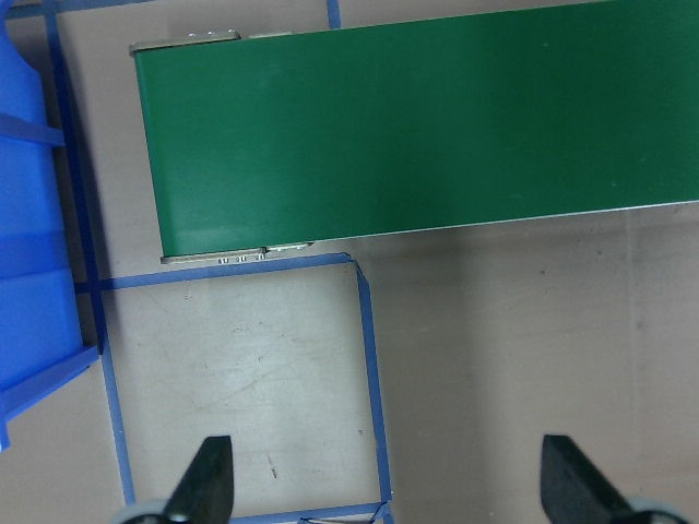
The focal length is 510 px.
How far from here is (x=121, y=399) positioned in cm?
46.5

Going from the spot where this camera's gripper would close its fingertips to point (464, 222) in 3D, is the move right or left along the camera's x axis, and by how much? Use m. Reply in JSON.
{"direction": "right", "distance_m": 0.071}

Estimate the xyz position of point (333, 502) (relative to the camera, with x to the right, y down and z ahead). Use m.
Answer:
(-0.018, 0.225, 0.477)

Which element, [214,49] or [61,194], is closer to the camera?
[214,49]

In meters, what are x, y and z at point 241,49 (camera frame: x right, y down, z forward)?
(-0.080, -0.155, 0.365)

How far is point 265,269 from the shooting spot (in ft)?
1.481

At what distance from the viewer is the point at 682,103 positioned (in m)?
0.371

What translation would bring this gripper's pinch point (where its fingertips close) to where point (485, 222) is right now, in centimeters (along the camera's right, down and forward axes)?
(8.7, -8.9, 21.7)

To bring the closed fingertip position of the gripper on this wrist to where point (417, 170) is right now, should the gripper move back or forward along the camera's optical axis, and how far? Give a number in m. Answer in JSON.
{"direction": "forward", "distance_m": 0.215}

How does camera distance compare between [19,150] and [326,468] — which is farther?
[326,468]

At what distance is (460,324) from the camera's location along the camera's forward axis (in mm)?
459

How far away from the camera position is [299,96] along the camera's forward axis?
370 mm

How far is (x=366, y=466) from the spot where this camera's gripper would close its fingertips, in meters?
0.340

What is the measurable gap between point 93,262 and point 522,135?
37.6 cm

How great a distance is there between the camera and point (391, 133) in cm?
37.3

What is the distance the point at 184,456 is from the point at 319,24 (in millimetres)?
406

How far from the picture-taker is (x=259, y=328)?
45.8 cm

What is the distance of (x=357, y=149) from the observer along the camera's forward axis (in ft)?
1.228

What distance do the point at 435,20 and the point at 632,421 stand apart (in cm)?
39.4

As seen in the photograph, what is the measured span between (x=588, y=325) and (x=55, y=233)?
0.472 m

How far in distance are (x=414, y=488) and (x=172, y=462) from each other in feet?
0.748

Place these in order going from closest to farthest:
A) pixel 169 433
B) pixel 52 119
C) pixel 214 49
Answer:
1. pixel 214 49
2. pixel 52 119
3. pixel 169 433

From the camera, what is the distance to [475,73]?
36.9cm

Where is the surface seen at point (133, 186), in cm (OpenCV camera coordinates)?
(-19.1, -6.8, 44.3)

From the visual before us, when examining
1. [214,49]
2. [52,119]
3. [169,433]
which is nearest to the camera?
[214,49]

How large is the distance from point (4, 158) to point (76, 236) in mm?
95

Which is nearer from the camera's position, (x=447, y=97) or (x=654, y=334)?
(x=447, y=97)
